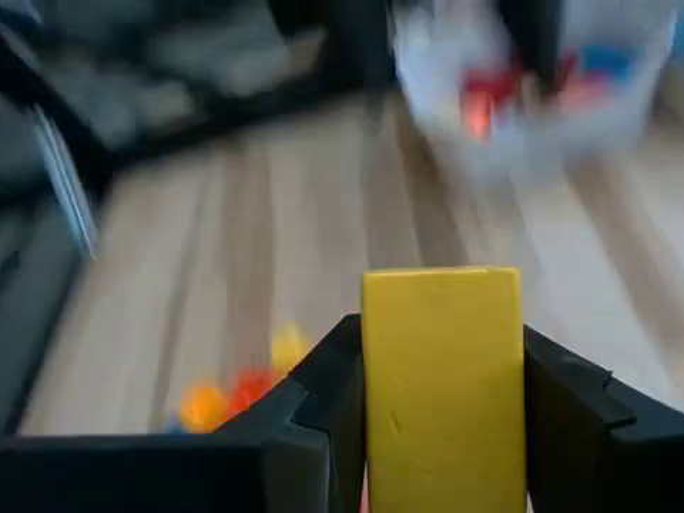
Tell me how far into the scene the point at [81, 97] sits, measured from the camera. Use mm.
576 millimeters
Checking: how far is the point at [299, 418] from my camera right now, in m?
0.062 meters
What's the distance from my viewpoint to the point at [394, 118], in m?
0.485 meters
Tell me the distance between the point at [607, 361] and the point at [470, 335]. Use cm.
24.0 centimeters
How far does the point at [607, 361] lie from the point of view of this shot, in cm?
26.5 centimeters
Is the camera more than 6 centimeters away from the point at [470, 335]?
yes
